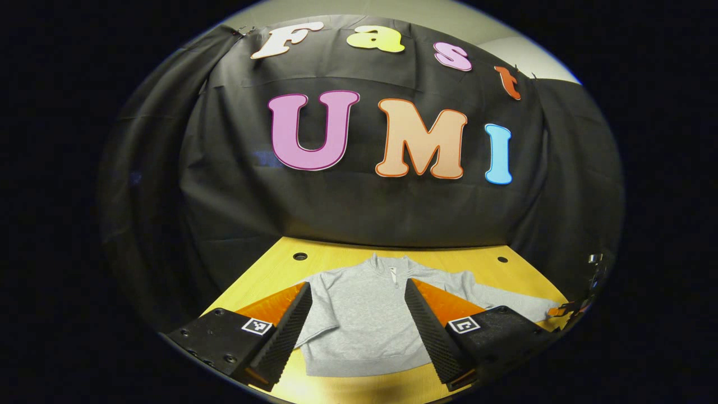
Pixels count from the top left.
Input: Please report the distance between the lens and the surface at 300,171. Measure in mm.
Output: 564 millimetres.
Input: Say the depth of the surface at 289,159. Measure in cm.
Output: 54.5 centimetres.
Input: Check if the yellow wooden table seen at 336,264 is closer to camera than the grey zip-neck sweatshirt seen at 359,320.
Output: No.
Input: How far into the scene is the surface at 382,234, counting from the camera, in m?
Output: 0.631 metres.
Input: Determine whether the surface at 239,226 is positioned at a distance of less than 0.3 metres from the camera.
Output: No.
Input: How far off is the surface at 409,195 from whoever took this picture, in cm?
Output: 58.1 centimetres.
